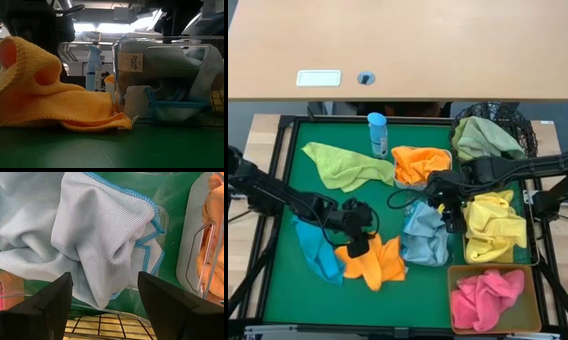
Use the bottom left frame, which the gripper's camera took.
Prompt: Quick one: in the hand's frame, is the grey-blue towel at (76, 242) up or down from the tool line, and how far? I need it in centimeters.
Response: up 1.2 centimeters

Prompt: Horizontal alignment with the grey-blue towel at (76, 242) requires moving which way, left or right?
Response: left

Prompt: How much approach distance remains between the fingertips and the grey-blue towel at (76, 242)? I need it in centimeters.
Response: around 6.0 centimeters

